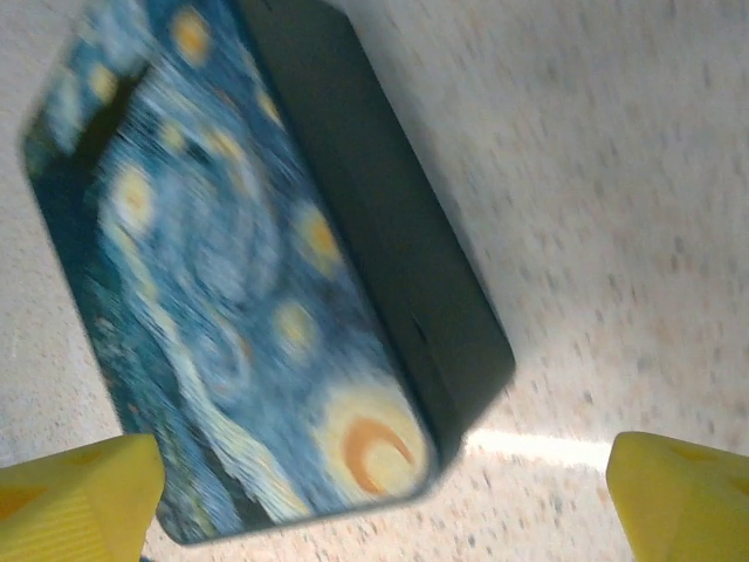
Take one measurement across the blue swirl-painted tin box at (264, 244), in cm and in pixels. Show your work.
True size: about 14.0 cm
Opposite edges: (81, 317), (424, 181)
Size in pixels = sqrt((424 - 81)^2 + (317 - 181)^2) = 369 px
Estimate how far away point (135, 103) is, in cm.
14.1
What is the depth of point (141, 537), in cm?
8.8
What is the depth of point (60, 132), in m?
0.167
